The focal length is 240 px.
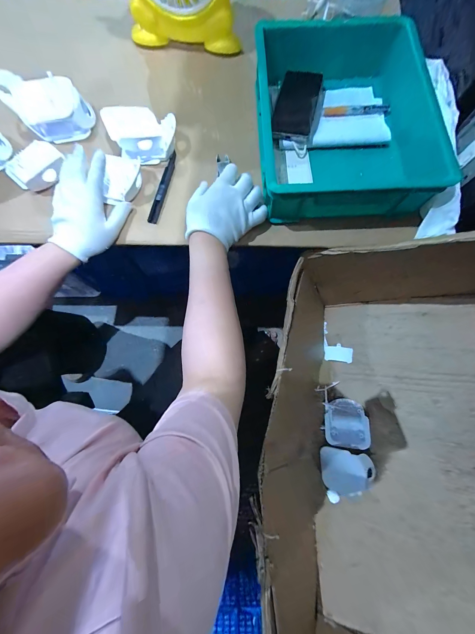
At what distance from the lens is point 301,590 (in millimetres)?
471

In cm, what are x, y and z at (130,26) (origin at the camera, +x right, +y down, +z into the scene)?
(-21.5, -58.1, 49.3)

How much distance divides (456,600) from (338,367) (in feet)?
1.374

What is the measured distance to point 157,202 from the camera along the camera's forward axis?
1.365 feet

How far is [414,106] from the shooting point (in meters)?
0.416

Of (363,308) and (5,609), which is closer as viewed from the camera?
(5,609)

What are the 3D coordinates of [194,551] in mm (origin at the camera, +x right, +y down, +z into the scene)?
(-26, 140, 145)

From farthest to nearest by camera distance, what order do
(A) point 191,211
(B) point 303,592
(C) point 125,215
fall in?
(B) point 303,592
(C) point 125,215
(A) point 191,211

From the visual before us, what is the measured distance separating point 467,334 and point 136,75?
0.885 meters

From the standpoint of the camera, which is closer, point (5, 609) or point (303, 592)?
point (5, 609)

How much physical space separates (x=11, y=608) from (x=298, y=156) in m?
0.568

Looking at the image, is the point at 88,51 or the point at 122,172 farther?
the point at 88,51

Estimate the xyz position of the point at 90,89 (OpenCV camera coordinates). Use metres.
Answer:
(-0.342, -0.528, 0.570)

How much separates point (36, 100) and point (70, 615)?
641 millimetres

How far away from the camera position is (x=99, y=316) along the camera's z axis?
899 mm

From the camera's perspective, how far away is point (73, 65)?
560 millimetres

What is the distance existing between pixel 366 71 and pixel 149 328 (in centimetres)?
86.3

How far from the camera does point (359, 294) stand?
23.33 inches

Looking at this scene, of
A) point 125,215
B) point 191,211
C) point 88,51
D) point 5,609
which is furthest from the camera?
point 88,51

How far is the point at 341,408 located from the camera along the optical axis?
0.559 meters

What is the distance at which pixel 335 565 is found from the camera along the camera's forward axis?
1.628 ft

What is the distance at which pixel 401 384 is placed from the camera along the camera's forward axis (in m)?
0.533

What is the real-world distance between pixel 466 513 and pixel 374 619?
25.9cm
